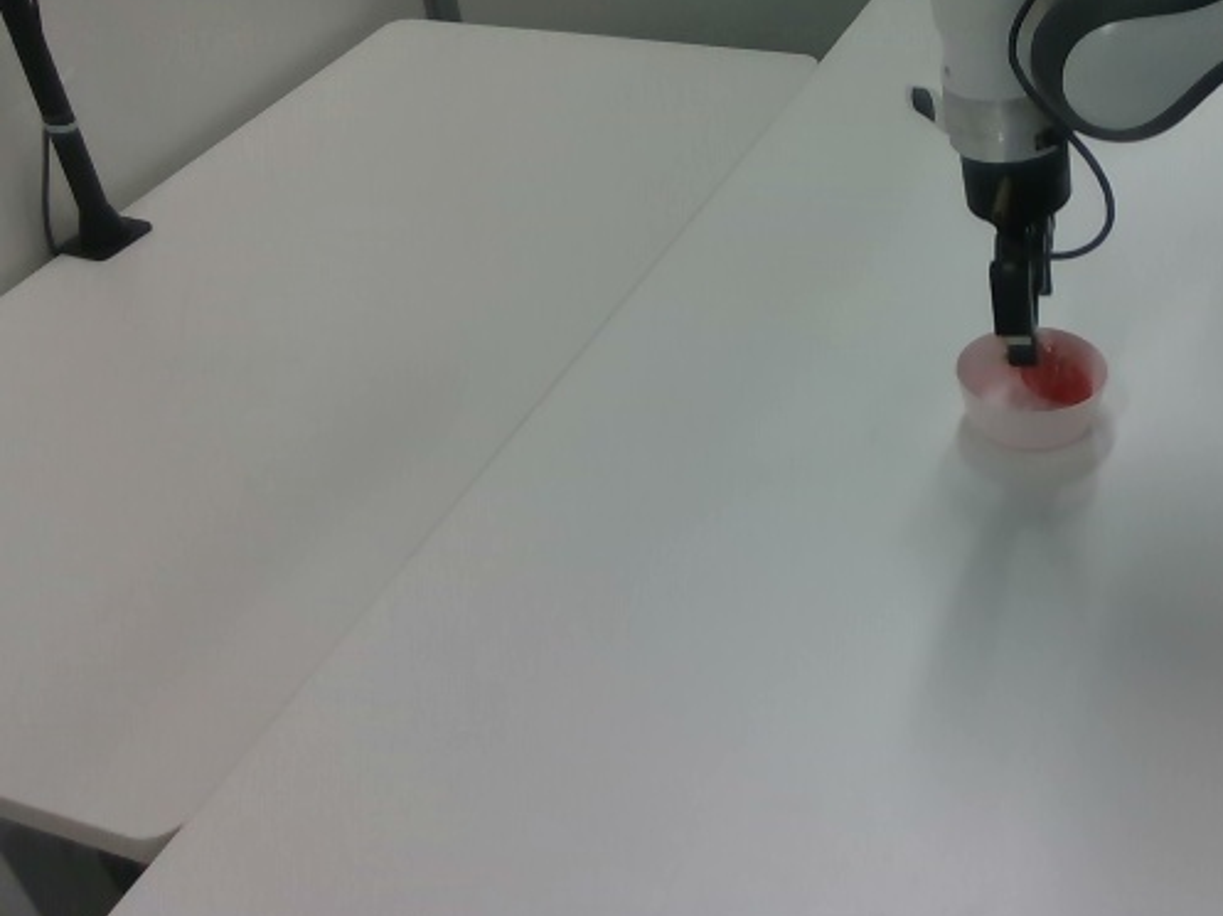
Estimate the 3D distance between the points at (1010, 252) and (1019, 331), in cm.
5.5
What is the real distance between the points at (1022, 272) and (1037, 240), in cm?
4.8
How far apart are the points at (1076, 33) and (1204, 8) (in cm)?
6.9
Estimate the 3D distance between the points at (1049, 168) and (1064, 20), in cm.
17.4
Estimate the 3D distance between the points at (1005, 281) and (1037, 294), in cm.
4.4
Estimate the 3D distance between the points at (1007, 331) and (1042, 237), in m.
0.071
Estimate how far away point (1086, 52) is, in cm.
83.7
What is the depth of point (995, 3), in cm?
92.1
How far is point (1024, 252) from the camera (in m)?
1.038
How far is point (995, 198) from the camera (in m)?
1.020
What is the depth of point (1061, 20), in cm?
84.7
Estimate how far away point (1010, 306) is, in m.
1.034
